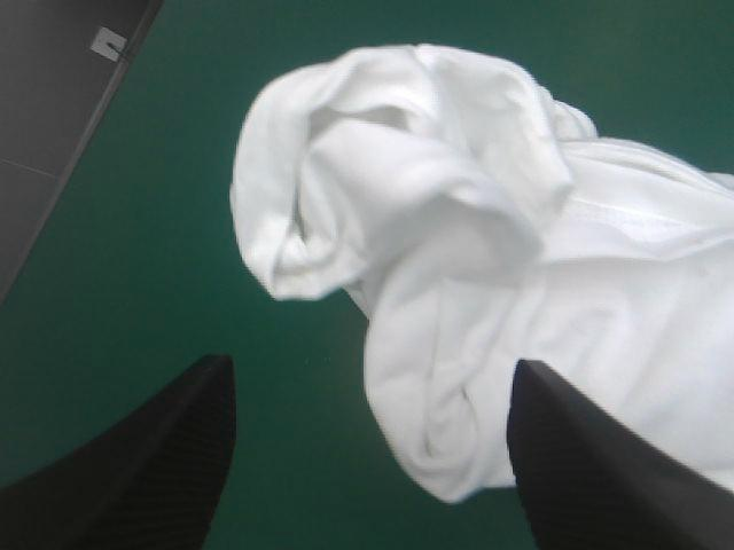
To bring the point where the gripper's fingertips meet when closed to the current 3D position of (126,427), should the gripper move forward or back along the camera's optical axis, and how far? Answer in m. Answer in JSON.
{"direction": "back", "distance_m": 0.035}

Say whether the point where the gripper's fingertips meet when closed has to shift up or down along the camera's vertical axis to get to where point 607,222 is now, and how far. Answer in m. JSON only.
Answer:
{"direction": "up", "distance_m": 0.042}

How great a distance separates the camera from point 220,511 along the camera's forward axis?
1.060 feet

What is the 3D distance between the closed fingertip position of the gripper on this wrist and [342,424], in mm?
177

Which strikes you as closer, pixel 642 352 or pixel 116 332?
pixel 642 352

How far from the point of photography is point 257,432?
32.1 centimetres

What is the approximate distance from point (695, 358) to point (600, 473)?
0.467 ft

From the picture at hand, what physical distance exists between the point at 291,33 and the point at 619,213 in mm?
256

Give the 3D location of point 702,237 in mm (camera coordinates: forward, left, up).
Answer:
(207, -122, 4)

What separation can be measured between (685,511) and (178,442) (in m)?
0.071

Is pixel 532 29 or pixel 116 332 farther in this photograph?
pixel 116 332

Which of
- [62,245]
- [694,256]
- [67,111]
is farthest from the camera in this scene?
[67,111]

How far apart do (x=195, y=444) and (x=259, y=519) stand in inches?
9.37

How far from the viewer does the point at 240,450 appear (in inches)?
12.80

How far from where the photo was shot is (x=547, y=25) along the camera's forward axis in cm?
27.3

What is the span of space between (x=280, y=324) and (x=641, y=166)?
0.204 meters

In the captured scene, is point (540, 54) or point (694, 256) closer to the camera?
point (694, 256)

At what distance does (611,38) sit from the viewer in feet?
0.829

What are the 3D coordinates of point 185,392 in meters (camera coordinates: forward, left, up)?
(0.099, 0.031, -0.025)

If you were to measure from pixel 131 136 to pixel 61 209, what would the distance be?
106 mm

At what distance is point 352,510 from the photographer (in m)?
0.275

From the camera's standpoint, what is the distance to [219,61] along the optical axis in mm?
426

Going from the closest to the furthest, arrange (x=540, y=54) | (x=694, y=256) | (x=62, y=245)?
(x=694, y=256)
(x=540, y=54)
(x=62, y=245)

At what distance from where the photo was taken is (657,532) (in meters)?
0.064

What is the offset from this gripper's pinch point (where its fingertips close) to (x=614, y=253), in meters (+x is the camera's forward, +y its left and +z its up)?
(0.090, -0.091, 0.030)

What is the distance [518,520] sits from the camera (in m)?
0.231

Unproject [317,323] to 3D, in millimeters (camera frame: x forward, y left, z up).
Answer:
(314, 27, -42)
